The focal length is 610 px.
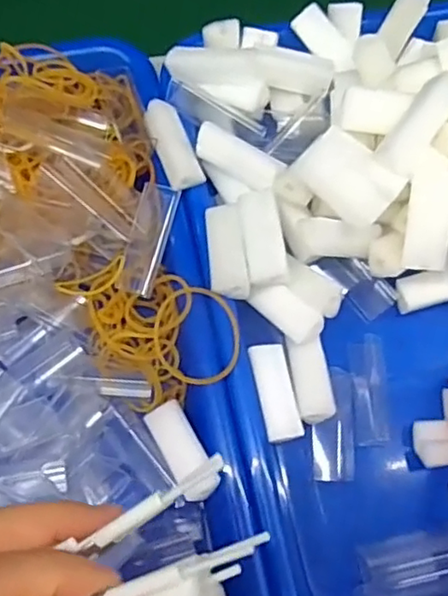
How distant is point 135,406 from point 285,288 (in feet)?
0.31

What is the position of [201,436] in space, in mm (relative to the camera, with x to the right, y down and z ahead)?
(-10, 64, 278)

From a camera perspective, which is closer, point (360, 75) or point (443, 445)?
point (443, 445)

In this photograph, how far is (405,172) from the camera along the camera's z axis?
293 millimetres

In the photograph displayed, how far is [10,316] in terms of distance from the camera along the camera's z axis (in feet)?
0.95

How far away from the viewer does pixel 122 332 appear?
302mm

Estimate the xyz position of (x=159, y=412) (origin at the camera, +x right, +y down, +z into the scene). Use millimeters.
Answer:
(-30, 54, 283)

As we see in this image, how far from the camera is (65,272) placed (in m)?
0.32

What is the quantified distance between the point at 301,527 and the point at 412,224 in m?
0.15

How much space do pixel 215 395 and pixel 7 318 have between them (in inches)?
4.20

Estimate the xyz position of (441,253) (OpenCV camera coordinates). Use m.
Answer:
(0.102, -0.021, 0.294)

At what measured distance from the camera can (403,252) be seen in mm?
302

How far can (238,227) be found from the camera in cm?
29.9

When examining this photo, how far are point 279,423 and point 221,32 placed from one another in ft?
0.69

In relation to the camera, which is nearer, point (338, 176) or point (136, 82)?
point (338, 176)

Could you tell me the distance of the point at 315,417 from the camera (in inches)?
11.29

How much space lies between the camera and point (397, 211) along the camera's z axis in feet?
1.03

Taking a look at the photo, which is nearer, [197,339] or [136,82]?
[197,339]

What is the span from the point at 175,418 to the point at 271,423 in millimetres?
44

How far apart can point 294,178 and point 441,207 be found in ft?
0.23

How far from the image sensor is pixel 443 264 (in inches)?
11.60
